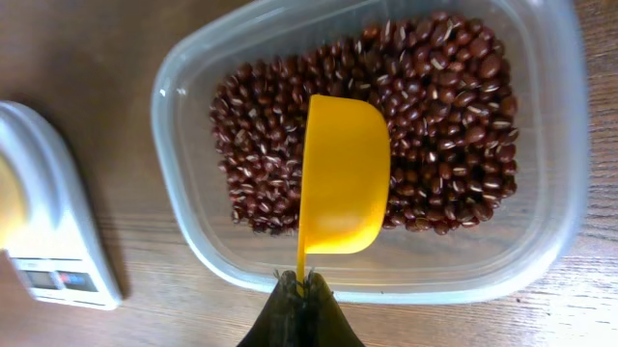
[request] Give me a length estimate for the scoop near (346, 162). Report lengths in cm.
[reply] about 5 cm
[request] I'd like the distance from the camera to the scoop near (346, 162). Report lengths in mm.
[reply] about 102 mm
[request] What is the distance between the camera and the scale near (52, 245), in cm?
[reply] about 31 cm
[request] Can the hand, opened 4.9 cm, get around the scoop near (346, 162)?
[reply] yes
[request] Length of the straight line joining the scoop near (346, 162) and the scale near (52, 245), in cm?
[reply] about 35 cm
